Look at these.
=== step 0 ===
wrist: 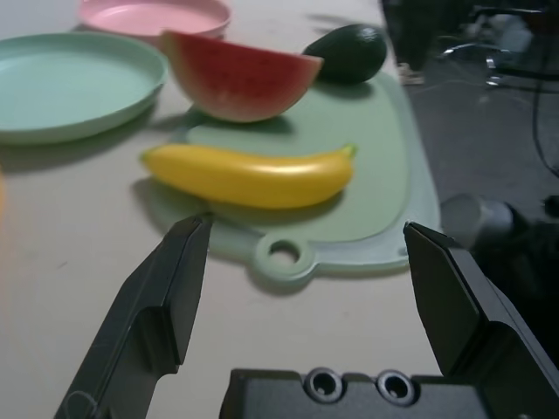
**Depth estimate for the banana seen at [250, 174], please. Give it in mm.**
approx. 210 millimetres

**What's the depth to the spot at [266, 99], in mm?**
approx. 275 millimetres

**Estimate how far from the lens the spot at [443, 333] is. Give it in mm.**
approx. 95 millimetres

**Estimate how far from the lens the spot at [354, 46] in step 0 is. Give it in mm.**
approx. 342 millimetres

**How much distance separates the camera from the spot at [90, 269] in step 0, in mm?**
approx. 201 millimetres

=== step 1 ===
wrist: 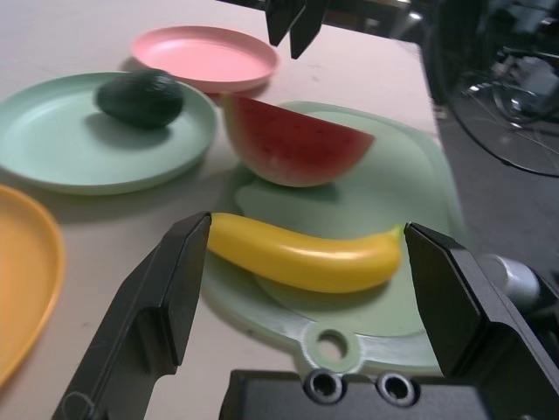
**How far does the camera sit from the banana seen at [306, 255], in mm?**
approx. 212 millimetres

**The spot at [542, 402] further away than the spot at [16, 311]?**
nope

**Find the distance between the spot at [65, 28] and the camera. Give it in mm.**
approx. 508 millimetres

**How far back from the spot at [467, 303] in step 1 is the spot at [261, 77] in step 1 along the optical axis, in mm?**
approx. 339 millimetres

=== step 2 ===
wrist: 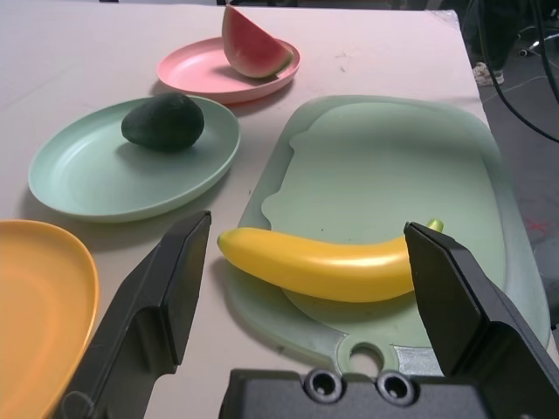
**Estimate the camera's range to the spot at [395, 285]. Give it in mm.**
approx. 200 millimetres

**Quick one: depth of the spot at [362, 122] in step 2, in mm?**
approx. 371 millimetres

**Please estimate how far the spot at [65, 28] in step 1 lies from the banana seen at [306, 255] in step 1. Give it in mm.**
approx. 537 millimetres

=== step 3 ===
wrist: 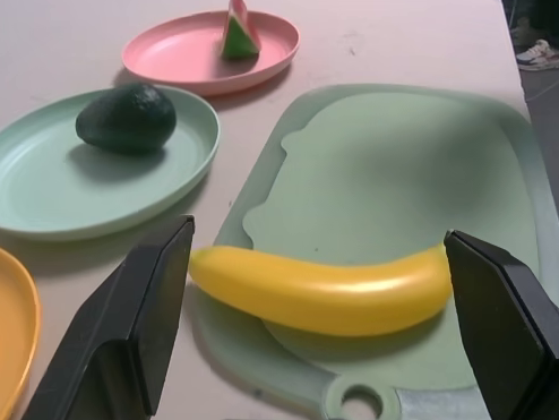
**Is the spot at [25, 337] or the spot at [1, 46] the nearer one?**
the spot at [25, 337]

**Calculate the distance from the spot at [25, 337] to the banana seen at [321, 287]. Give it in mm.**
approx. 163 millimetres

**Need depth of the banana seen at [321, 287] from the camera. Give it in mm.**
approx. 213 millimetres

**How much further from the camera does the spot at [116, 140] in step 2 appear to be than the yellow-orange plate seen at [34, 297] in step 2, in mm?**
approx. 123 millimetres

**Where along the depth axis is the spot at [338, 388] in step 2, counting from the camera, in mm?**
approx. 60 millimetres

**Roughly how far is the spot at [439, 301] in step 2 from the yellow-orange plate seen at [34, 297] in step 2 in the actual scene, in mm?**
approx. 264 millimetres

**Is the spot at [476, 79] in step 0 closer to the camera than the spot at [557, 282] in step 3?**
nope

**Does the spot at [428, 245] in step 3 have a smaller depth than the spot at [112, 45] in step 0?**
yep

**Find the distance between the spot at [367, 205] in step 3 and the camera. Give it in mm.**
approx. 304 millimetres

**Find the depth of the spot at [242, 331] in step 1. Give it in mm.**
approx. 211 millimetres

